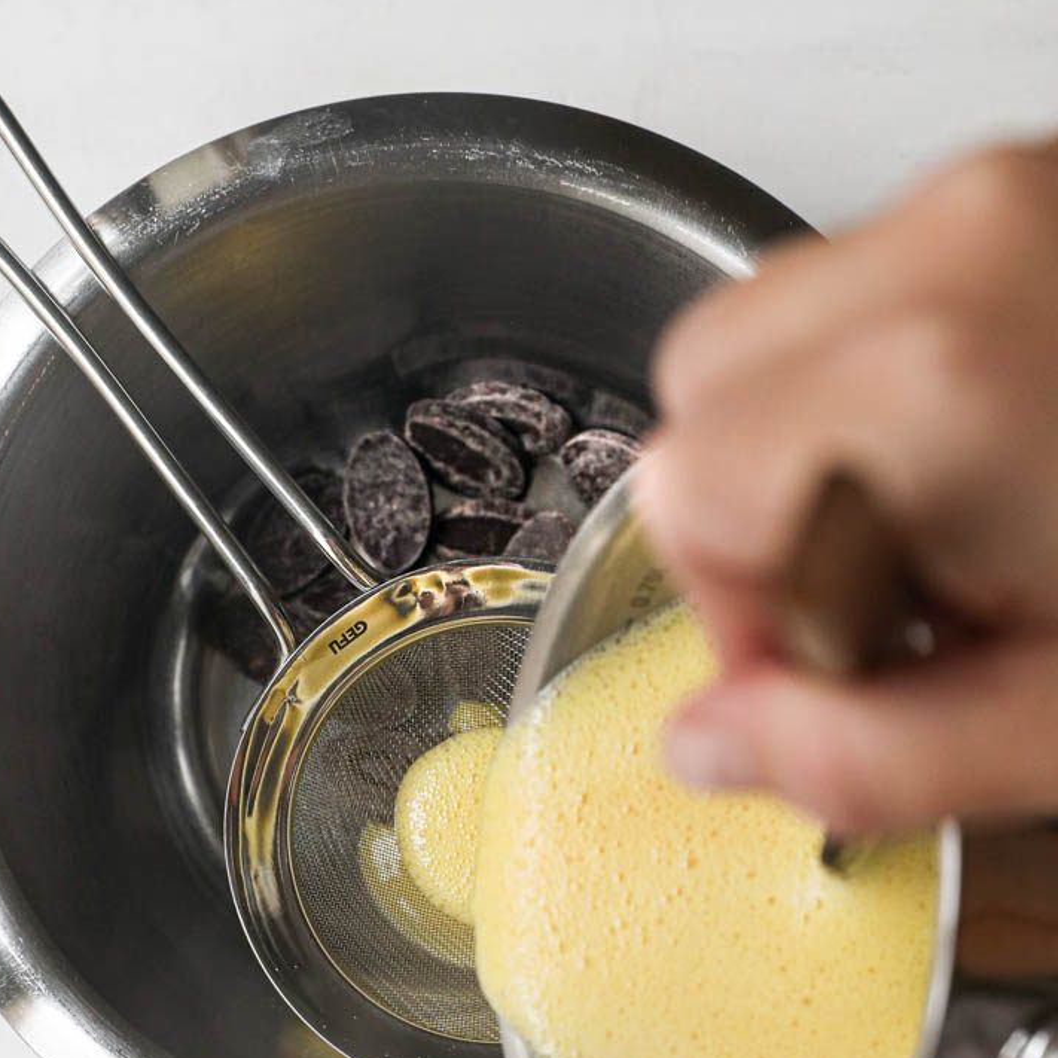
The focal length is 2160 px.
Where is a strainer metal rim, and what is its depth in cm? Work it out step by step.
Location: (271, 787)
Endpoints: (341, 1051), (374, 590)
Span in the image = √((374 - 341)² + (1051 - 590)²) = 462 px
Physical span ≈ 11.2 cm
Distance from the camera = focal length × physical span / span in the image = 2160 × 11.2 / 462 = 52.4 cm
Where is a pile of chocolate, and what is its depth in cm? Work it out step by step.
Location: (442, 490)
Endpoints: (204, 618), (621, 398)
Span in the image = √((621 - 204)² + (618 - 398)²) = 471 px
Physical span ≈ 12.4 cm
Distance from the camera = focal length × physical span / span in the image = 2160 × 12.4 / 471 = 56.9 cm
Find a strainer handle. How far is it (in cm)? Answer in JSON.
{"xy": [90, 354], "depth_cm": 48.2}
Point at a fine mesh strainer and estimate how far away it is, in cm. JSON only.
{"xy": [308, 697], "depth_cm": 52.1}
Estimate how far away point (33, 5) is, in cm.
58.2
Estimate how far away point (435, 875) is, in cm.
53.6
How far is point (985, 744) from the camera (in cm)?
30.1
